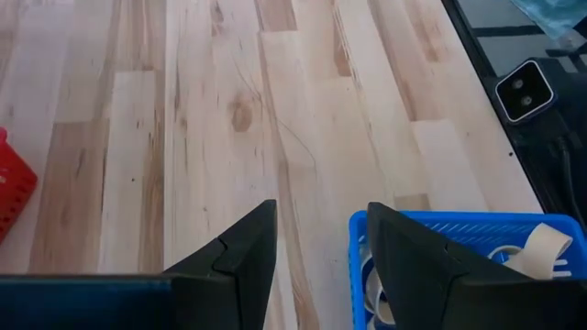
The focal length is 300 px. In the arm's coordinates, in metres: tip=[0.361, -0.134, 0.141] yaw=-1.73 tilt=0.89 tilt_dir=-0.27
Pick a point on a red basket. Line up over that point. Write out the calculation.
Red basket: pixel (16, 175)
Spot straight below the gripper: (288, 280)
Offset right in the picture ≈ -0.187 m
Offset up in the picture ≈ 0.057 m
Picture right, in the arm's axes = (cos(yaw), sin(yaw)) = (cos(-1.73), sin(-1.73)) = (-0.159, -0.987)
Picture up, in the arm's axes = (-sin(yaw), cos(yaw)) = (0.987, -0.159)
Move = offset right × picture right + offset up × picture up = -0.187 × (-0.159, -0.987) + 0.057 × (0.987, -0.159) = (0.086, 0.176) m
Target = tip + move = (0.361, -0.134) + (0.086, 0.176) = (0.447, 0.042) m
Distance to move = √(0.086² + 0.176²) = 0.196 m
Lined up before the move (within 0.02 m)? 0.196 ≥ 0.02, so no
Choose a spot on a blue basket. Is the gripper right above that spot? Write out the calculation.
Blue basket: pixel (483, 230)
Spot straight below the gripper: (288, 280)
Offset right in the picture ≈ 0.126 m
Offset up in the picture ≈ 0.024 m
Picture right, in the arm's axes = (cos(yaw), sin(yaw)) = (cos(-1.73), sin(-1.73)) = (-0.159, -0.987)
Picture up, in the arm's axes = (-sin(yaw), cos(yaw)) = (0.987, -0.159)
Move = offset right × picture right + offset up × picture up = 0.126 × (-0.159, -0.987) + 0.024 × (0.987, -0.159) = (0.004, -0.128) m
Target = tip + move = (0.361, -0.134) + (0.004, -0.128) = (0.365, -0.262) m
Distance to move = √(0.004² + (-0.128)²) = 0.128 m
Lined up (within 0.02 m)? 0.128 ≥ 0.02, so no
